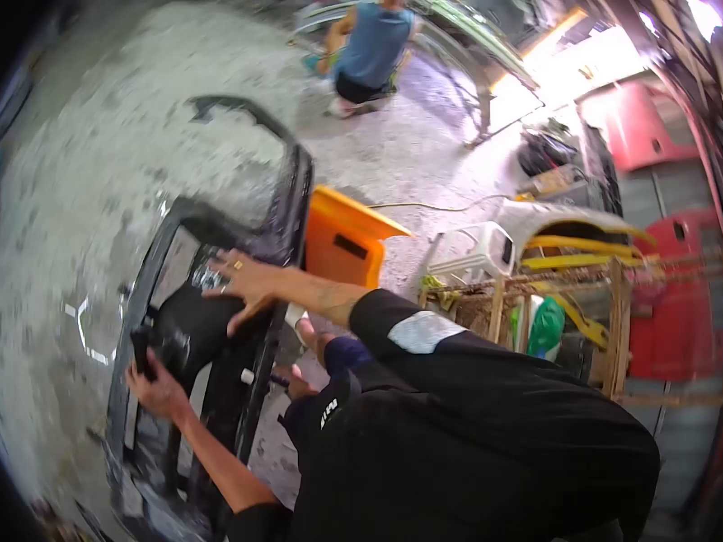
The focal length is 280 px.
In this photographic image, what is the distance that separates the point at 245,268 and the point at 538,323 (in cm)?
138.2

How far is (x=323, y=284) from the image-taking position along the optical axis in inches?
16.61

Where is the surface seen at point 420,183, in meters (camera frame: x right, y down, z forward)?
(0.412, -0.632, 1.881)

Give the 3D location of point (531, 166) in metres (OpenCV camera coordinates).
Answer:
(1.793, -1.151, 2.418)

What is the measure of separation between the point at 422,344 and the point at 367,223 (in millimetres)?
695

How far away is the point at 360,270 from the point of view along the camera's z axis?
3.531ft

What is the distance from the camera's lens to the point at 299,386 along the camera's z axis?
1.00m

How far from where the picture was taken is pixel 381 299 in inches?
14.46

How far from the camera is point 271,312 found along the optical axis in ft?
1.78

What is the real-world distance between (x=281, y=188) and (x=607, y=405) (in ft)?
2.17

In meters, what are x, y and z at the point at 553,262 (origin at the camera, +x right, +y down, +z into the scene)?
(1.378, -0.078, 1.657)

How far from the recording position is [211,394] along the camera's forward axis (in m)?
0.45

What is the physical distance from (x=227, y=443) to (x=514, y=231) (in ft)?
6.69

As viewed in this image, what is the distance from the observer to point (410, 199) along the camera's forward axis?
176.6 cm

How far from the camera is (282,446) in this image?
1.27 m

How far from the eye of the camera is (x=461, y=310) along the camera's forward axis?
5.907ft

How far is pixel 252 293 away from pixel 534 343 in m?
1.37
